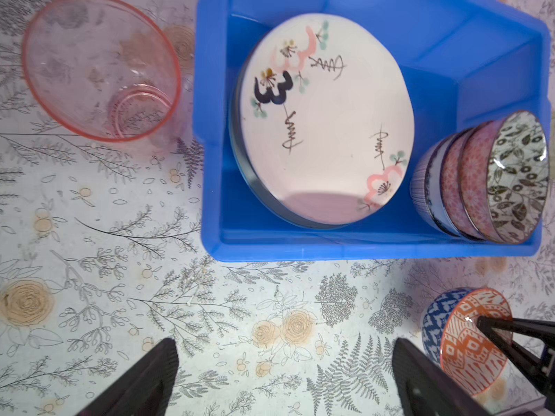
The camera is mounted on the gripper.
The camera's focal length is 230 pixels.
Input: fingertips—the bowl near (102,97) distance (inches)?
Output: Distance is 10.3 inches.
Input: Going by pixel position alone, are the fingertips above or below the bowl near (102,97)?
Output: In the picture, the fingertips are below the bowl near (102,97).
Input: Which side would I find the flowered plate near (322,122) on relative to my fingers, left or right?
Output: Hmm, right.
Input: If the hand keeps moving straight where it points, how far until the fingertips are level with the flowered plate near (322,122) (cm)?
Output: Close to 20.8 centimetres.
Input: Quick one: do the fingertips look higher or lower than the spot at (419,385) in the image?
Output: In the image, the fingertips appear higher than the spot at (419,385).
